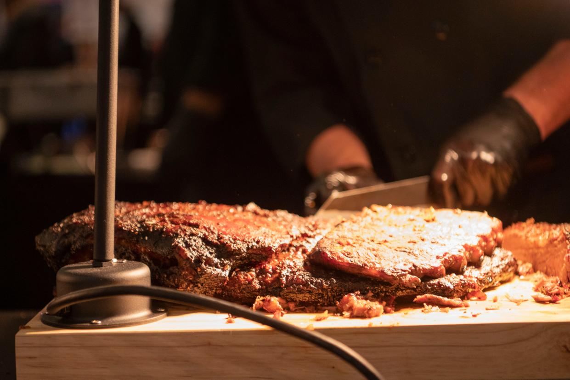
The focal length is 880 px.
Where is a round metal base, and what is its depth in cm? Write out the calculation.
Location: (101, 322)
Opposite edges: (44, 323), (166, 315)
Size in pixels = sqrt((166 - 44)**2 + (323 - 315)**2) = 122 px
Physical size ~ 9.7 cm
Depth = focal length * physical size / size in pixels = 880 * 9.7 / 122 = 70.0 cm
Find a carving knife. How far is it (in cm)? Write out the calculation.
Location: (382, 196)
Opposite edges: (323, 204), (427, 189)
Size in pixels = sqrt((427 - 323)**2 + (204 - 189)**2) = 105 px
Physical size ~ 13.0 cm
Depth = focal length * physical size / size in pixels = 880 * 13.0 / 105 = 109.0 cm
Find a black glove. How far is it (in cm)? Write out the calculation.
Location: (485, 156)
Opposite edges: (440, 202), (527, 114)
Size in pixels = sqrt((527 - 440)**2 + (202 - 114)**2) = 124 px
Physical size ~ 15.6 cm
Depth = focal length * physical size / size in pixels = 880 * 15.6 / 124 = 110.7 cm
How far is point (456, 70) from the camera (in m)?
1.260
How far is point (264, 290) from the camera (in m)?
0.762
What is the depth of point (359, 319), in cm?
71.5
